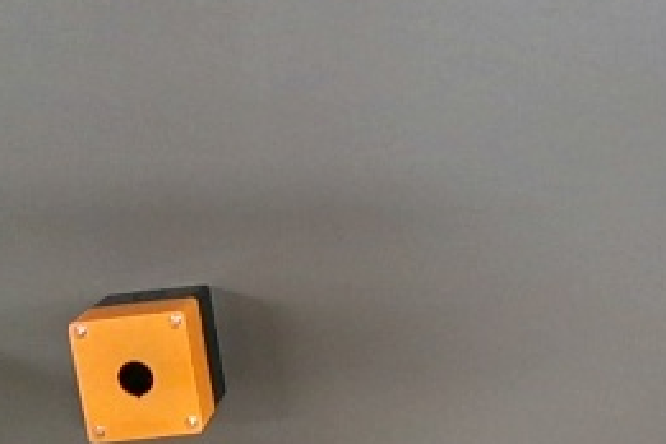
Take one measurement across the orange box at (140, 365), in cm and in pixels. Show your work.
Real size: about 8.4 cm
Edges: (76, 373), (218, 357)
Apparent size = sqrt((218 - 76)^2 + (373 - 357)^2) = 143 px
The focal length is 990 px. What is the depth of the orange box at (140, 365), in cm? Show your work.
Depth = focal length * real size / apparent size = 990 * 8.4 / 143 = 58.2 cm
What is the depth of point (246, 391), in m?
0.651
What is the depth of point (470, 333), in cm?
64.2
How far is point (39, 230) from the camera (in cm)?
63.8
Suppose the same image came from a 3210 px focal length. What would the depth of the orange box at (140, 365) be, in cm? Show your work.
Depth = focal length * real size / apparent size = 3210 * 8.4 / 143 = 188.6 cm
